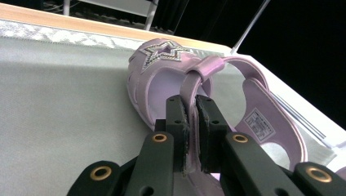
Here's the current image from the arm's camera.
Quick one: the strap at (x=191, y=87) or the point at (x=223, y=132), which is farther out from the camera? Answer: the strap at (x=191, y=87)
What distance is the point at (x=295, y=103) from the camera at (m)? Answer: 0.35m
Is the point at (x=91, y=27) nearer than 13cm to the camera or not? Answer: no
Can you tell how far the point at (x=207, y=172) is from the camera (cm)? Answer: 8cm
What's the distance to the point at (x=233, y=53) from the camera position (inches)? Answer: 16in
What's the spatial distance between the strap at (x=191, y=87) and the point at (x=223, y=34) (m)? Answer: 1.39m
